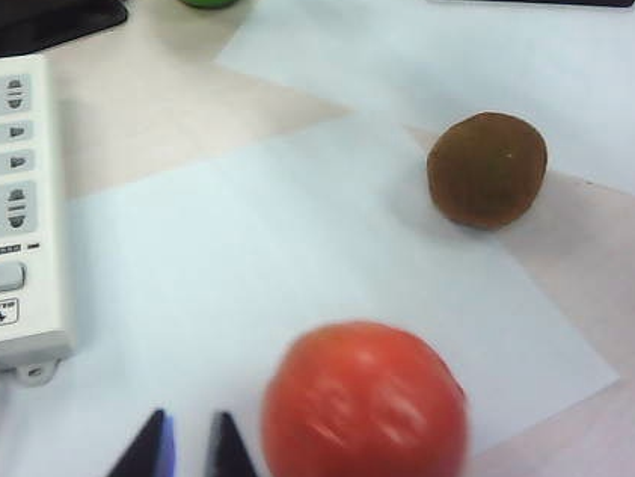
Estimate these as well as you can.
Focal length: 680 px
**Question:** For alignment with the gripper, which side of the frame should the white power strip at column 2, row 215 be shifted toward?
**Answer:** Right.

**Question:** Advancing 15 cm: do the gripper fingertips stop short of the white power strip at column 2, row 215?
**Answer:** Yes.

